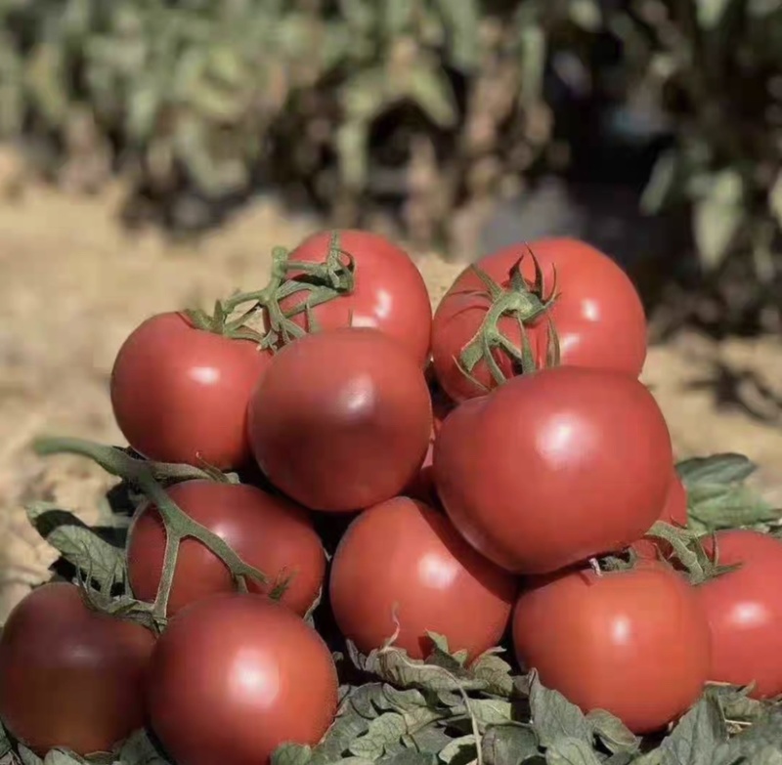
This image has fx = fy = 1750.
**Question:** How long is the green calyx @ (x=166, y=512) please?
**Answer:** 10.2 cm

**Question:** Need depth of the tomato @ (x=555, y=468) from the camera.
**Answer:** 59.5 cm

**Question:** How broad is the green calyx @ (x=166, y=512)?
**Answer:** 5.8 cm

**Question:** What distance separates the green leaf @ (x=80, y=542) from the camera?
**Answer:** 68.2 cm

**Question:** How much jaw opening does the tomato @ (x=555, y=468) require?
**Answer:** 8.1 cm

